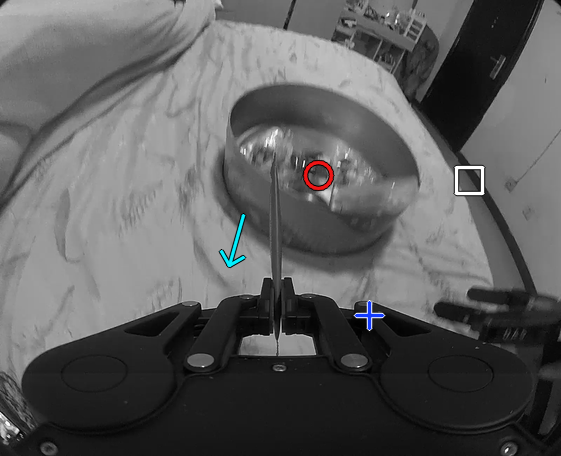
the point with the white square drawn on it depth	1.773 m
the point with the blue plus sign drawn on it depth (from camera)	0.083 m
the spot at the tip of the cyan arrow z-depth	0.263 m
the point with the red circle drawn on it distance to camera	0.297 m
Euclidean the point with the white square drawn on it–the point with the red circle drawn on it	2.189 m
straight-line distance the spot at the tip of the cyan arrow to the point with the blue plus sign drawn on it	0.198 m
